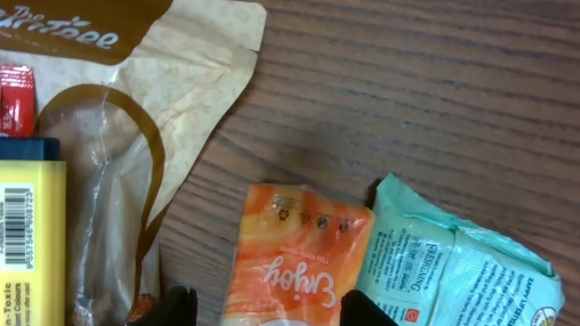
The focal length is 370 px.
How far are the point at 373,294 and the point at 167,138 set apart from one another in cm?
10.5

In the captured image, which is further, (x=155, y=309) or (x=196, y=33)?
(x=196, y=33)

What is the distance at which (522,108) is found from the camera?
0.17 meters

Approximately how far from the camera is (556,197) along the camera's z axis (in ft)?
0.55

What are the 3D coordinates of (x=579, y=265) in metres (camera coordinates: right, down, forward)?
(0.126, 0.045, 0.166)

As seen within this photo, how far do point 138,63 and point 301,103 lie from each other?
73 mm

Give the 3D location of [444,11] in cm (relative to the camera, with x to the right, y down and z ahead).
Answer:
(7.0, -6.8, 17.2)

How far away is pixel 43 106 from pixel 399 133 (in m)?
0.15

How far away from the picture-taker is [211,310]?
0.17 meters

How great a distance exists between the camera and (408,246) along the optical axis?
143 millimetres

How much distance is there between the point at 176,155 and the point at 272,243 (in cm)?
5.8

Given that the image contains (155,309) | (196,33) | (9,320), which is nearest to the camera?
(155,309)

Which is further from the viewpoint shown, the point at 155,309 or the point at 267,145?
the point at 267,145

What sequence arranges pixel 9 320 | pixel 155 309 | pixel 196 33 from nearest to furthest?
pixel 155 309 < pixel 9 320 < pixel 196 33

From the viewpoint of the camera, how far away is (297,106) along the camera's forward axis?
173mm

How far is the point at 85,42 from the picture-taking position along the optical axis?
0.14m

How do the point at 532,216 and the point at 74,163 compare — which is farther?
the point at 532,216

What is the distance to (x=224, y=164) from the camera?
0.567 feet

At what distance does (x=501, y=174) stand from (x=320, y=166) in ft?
0.26

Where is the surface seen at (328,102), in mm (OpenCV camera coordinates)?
(17, -28, 172)

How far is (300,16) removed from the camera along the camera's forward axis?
0.17 meters

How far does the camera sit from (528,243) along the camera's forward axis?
0.548 ft
